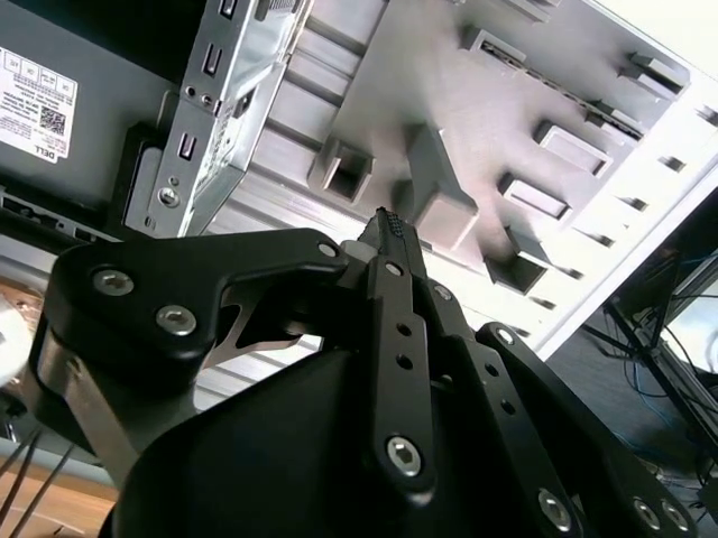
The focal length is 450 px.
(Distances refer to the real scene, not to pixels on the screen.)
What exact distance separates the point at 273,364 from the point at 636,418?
1.722 m

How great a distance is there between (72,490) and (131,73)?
931mm

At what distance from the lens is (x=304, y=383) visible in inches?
3.14

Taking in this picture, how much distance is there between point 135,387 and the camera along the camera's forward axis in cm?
7.3

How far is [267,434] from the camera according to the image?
6.7cm

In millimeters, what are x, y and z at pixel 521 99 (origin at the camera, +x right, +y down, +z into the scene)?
(120, -122, 324)

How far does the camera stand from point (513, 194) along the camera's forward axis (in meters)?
0.353

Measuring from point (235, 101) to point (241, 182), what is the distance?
18.1cm

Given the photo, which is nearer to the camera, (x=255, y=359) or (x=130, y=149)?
(x=130, y=149)

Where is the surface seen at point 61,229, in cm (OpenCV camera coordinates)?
(-14.4, -1.8, 21.3)

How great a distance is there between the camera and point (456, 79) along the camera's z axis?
320mm

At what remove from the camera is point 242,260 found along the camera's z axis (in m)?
0.098

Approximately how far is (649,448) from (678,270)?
101.2cm

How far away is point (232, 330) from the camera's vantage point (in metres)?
0.104

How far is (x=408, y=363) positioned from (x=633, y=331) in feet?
4.276

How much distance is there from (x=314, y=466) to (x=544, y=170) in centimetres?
34.2

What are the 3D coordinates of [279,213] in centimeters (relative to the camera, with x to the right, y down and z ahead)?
(-6.8, -4.5, 38.9)

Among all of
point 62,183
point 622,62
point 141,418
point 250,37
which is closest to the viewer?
point 141,418

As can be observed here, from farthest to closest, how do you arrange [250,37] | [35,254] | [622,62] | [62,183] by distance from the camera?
[35,254] → [622,62] → [62,183] → [250,37]

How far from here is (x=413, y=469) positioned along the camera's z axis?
0.065 metres

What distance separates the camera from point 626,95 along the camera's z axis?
32.0 cm

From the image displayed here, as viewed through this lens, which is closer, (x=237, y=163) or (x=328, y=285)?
(x=328, y=285)

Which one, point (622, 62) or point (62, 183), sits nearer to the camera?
point (62, 183)
